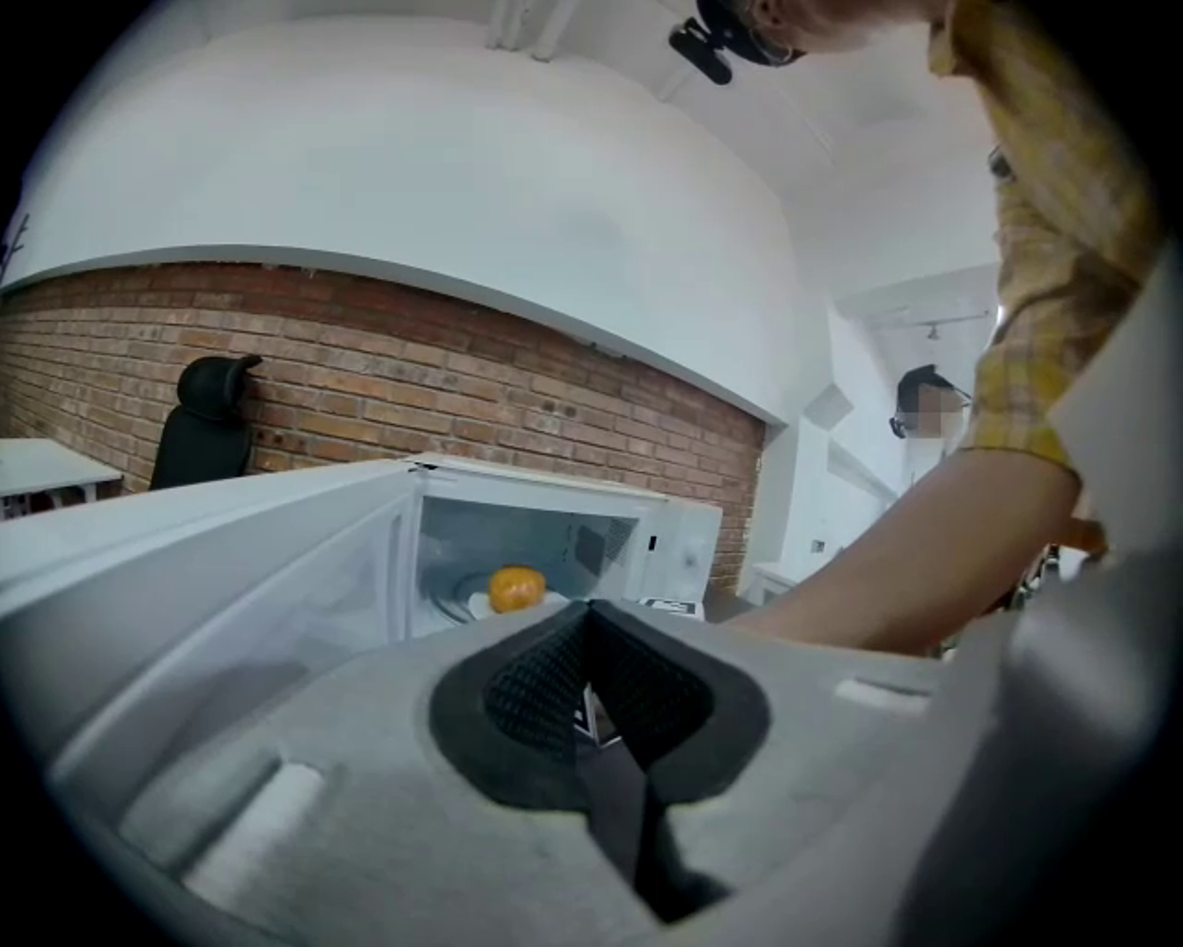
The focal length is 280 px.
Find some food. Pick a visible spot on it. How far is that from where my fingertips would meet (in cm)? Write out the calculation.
Where the fingertips would meet: pixel (610, 598), depth ~ 11.0 cm
Food: pixel (514, 590), depth ~ 34.4 cm
Forward = object depth - fingertip depth = 34.4 - 11.0 = 23.4 cm
Right of the fingertips ~ -10.9 cm
Down from the fingertips ~ 10.7 cm
Total distance = sqrt(forward**2 + right**2 + down**2) = sqrt(23.4**2 + (-10.9)**2 + 10.7**2) = 27.9 cm
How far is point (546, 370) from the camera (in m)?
0.800
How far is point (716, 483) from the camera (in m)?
1.144
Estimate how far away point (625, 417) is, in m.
0.927
